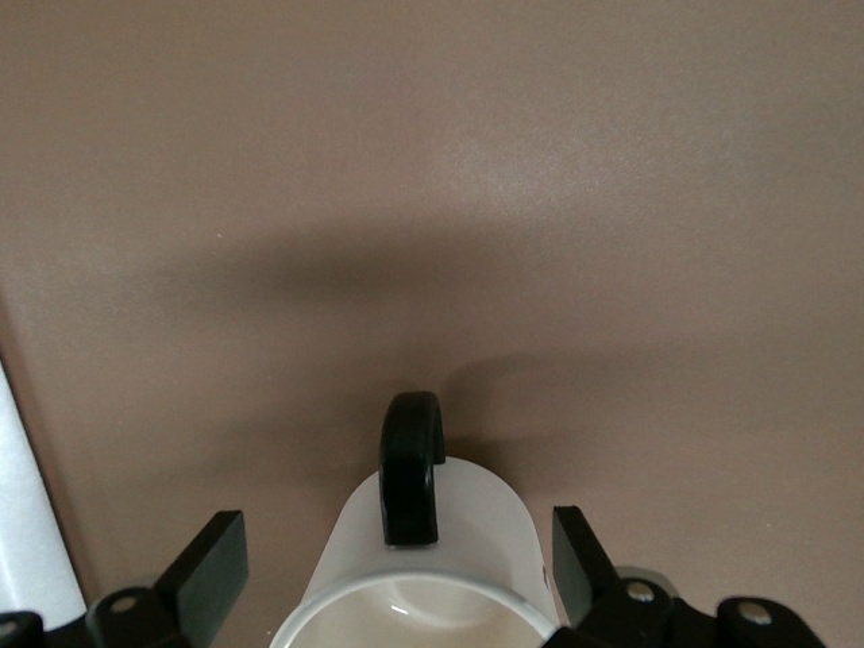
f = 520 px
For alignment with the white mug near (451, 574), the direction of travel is right.
